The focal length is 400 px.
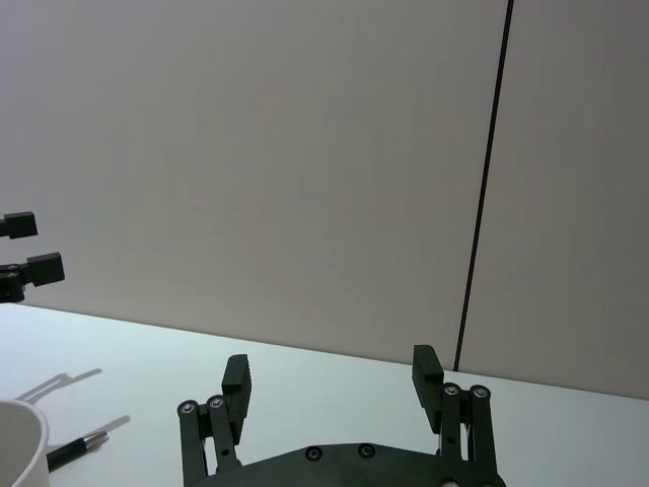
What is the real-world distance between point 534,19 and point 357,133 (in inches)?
6.03

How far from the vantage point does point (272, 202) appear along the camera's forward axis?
38.8 centimetres

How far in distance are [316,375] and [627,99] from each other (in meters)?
0.34

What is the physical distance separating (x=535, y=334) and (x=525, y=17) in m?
0.26

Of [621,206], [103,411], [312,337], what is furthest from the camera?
[312,337]

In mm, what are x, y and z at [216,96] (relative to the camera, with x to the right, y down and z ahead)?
(-97, -136, 368)

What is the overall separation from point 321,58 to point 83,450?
0.36 metres

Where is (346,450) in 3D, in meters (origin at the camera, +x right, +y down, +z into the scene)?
(0.006, 0.049, 0.094)

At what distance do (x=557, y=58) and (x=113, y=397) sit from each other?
0.47 meters

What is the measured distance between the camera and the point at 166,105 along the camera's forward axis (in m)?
0.38

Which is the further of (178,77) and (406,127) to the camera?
(178,77)

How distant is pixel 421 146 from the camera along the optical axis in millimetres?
337

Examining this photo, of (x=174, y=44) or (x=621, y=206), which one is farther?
(x=174, y=44)

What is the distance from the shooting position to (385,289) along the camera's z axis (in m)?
0.39

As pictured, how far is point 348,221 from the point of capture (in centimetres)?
37.5

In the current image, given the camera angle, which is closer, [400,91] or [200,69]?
[400,91]

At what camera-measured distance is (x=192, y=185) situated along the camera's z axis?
40.4cm

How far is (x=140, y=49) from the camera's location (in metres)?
0.37

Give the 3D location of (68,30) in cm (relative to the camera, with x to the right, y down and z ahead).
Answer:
(-24.6, -20.7, 38.5)

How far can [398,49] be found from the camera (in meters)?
0.32

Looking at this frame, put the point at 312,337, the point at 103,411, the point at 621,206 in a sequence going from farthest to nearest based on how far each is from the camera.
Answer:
the point at 312,337 → the point at 103,411 → the point at 621,206

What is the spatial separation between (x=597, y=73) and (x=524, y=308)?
197mm

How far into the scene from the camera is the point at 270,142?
0.37 metres
